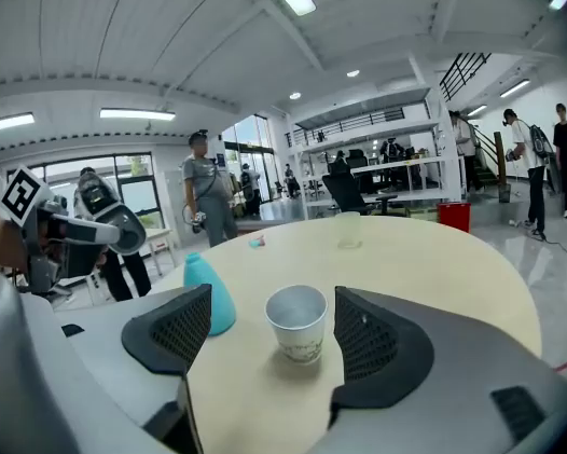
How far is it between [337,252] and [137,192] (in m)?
4.562

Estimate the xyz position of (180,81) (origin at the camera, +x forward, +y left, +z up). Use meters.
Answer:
(1.513, 1.439, 2.069)

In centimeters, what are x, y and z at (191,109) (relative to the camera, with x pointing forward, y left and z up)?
(241.3, 178.9, 230.5)

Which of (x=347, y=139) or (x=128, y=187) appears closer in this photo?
(x=347, y=139)

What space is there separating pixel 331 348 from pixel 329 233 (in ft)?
1.657

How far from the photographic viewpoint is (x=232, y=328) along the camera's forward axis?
259 millimetres

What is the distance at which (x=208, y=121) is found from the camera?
3.079 m

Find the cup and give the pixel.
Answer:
(296, 321)

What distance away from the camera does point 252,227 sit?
12.154 feet

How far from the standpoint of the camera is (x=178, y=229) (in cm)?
330.3

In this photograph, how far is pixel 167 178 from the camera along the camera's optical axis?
298.0cm

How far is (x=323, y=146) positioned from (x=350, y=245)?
1940 millimetres

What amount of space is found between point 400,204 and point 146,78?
3.789 metres

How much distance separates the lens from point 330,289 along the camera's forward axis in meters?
0.329

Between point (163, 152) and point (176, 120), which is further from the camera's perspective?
point (163, 152)

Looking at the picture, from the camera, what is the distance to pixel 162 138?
3055 mm

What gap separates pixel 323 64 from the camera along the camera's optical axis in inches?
72.46

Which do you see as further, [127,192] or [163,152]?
[163,152]
